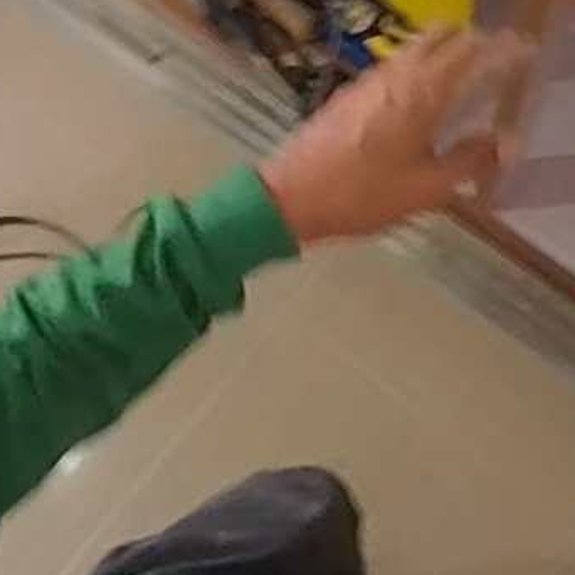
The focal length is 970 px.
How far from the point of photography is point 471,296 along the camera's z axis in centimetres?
152.1

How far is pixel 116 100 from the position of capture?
1916 millimetres

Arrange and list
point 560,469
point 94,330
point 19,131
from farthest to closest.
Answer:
point 19,131 > point 560,469 > point 94,330

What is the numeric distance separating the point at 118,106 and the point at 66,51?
0.15 meters

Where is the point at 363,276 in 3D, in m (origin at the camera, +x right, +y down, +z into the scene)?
(0.122, -0.018, 1.529)

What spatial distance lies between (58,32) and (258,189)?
1.53m

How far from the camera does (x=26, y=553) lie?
4.961ft

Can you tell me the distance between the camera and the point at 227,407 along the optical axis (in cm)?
154.2

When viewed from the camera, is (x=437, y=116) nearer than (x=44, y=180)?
Yes

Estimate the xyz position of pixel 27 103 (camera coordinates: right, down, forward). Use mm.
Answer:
(-466, -335, 1782)

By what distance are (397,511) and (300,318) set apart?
337 mm

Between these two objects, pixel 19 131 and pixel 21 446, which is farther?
pixel 19 131

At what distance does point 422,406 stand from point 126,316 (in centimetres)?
112.2

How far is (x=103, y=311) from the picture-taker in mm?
476

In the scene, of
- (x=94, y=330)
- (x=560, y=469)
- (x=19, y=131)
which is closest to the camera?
(x=94, y=330)

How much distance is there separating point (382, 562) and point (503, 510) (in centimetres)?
20.3

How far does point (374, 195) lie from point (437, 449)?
109.5cm

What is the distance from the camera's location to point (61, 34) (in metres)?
1.90

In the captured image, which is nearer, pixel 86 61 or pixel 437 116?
pixel 437 116

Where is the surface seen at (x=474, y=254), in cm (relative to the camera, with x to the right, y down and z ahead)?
(29.6, -5.2, 150.9)

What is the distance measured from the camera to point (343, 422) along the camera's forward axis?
1552 millimetres

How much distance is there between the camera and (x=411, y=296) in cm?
153.0

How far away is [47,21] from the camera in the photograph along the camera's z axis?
188.1cm
